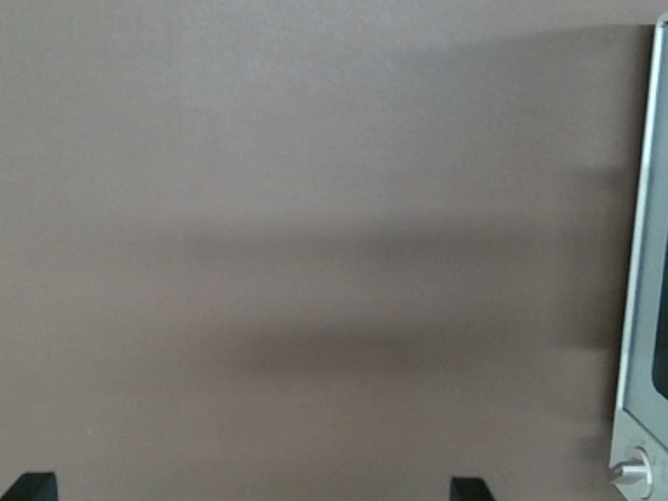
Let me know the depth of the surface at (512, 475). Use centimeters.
58.6 centimeters
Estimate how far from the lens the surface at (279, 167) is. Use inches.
20.9 inches
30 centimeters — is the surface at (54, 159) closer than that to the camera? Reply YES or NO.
NO
